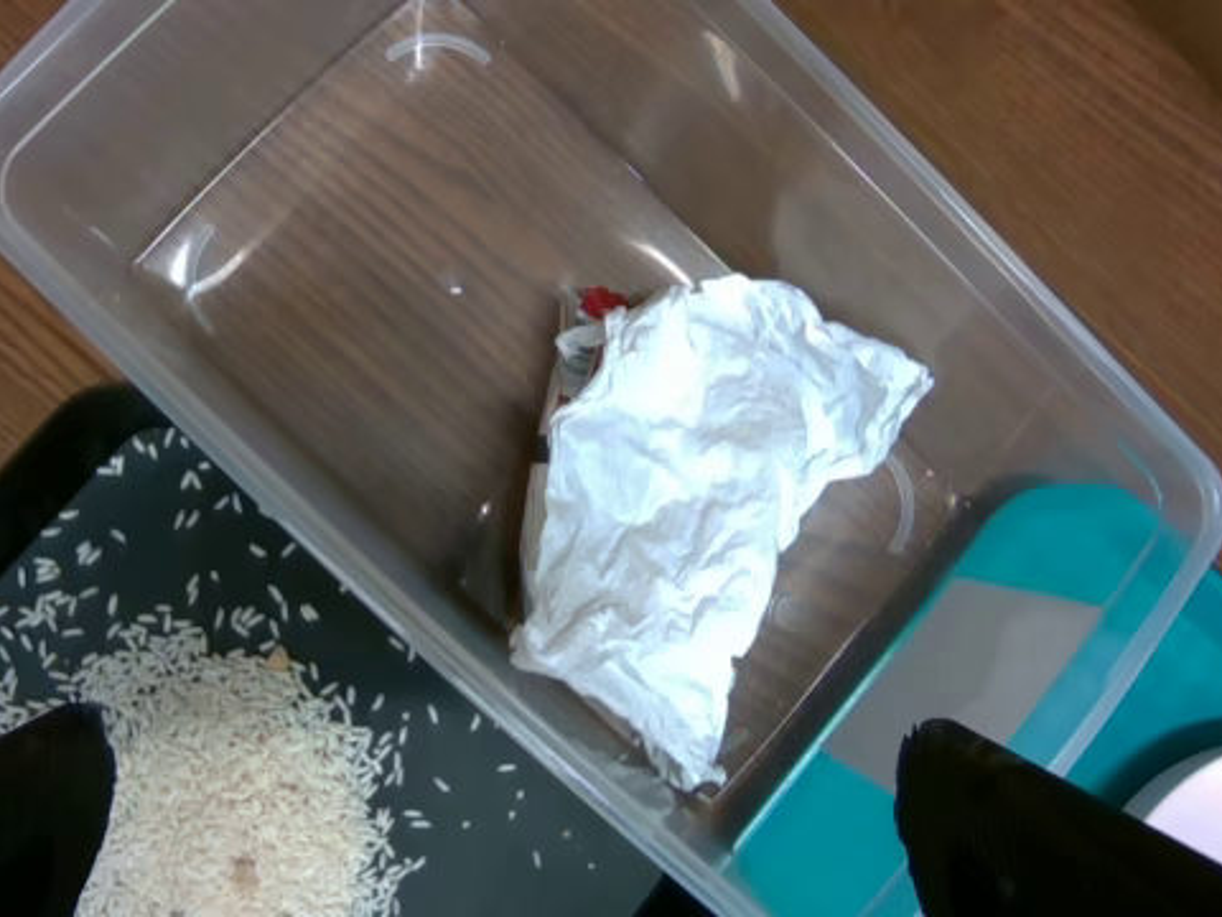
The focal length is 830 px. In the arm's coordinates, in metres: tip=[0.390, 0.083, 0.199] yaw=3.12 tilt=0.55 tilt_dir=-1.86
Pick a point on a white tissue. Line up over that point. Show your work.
White tissue: pixel (747, 403)
Spot straight below the gripper: (431, 625)
Gap right in the image ≈ 0.108 m
Gap up in the image ≈ 0.066 m
Image right, in the arm's axes = (cos(yaw), sin(yaw)) = (cos(3.12), sin(3.12)) = (-1.000, 0.022)
Image up, in the arm's axes = (-sin(yaw), cos(yaw)) = (-0.022, -1.000)
Move = gap right · image right + gap up · image up = 0.108 · (-1.000, 0.022) + 0.066 · (-0.022, -1.000) = (-0.109, -0.064) m
Goal = tip + move = (0.390, 0.083) + (-0.109, -0.064) = (0.281, 0.019) m
Distance to move = √((-0.109)² + (-0.064)²) = 0.126 m
Lined up before moving (within 0.02 m)? 0.126 ≥ 0.02, so no
